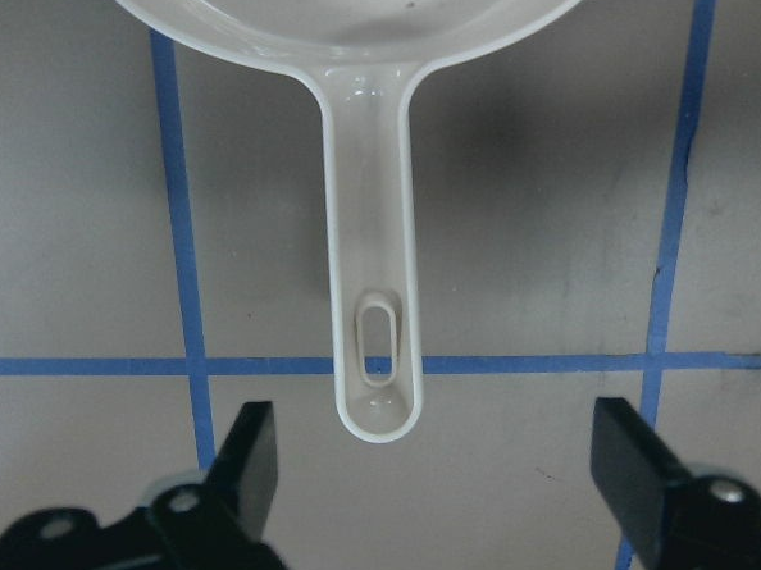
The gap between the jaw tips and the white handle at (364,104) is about 4.3 in.
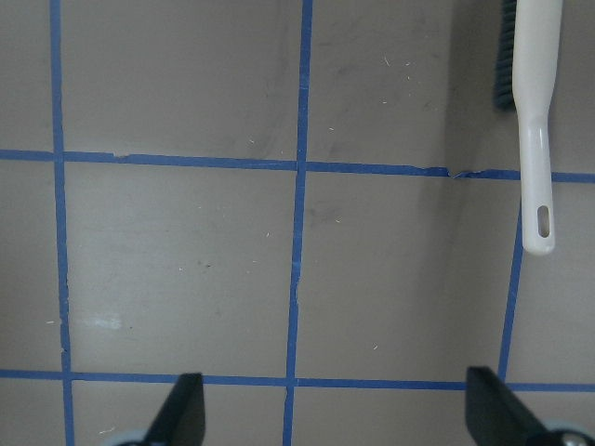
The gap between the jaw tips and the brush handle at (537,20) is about 14.8 in.
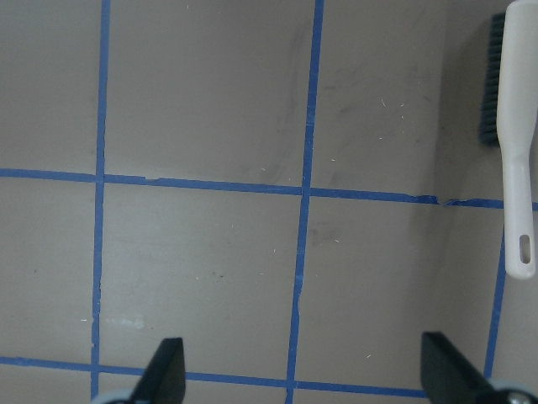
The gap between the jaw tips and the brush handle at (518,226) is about 12.3 in.
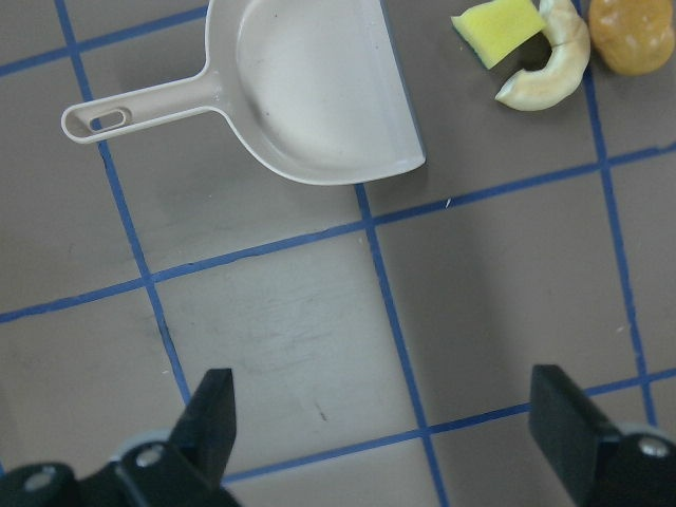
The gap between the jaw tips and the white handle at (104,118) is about 16.2 in.
